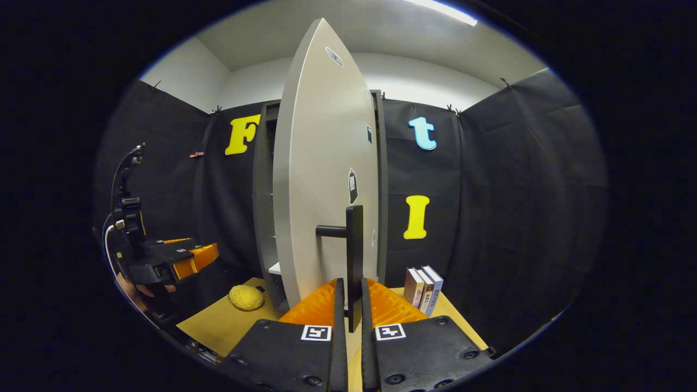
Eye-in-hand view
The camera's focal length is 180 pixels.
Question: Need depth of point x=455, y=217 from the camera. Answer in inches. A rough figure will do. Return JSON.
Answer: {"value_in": 34}

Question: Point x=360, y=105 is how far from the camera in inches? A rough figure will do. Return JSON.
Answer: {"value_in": 9}

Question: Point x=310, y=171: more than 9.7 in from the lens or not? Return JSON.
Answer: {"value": false}

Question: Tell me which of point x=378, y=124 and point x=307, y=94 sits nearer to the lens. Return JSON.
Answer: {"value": "point x=307, y=94"}

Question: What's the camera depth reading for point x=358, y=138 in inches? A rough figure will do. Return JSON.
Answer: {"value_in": 9}

